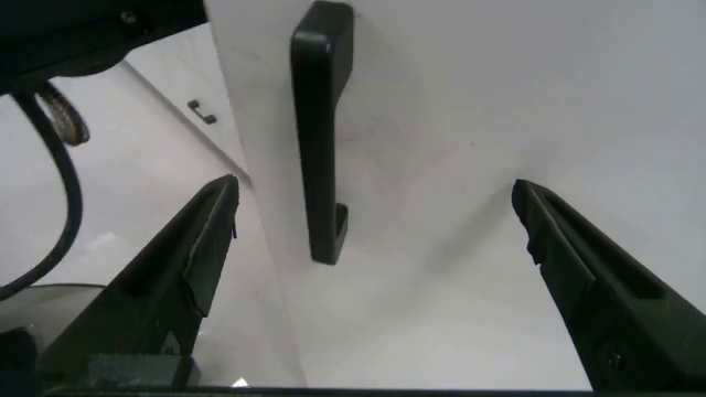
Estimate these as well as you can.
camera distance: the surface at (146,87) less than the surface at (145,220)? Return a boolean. false
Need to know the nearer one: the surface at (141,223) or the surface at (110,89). the surface at (141,223)
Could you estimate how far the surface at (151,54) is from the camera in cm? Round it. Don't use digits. ninety-six centimetres
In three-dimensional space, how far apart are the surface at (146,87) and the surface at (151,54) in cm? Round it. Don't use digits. forty-three centimetres
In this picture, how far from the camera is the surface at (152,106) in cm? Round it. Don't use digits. one hundred twenty-six centimetres
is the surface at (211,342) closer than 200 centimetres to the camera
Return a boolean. true
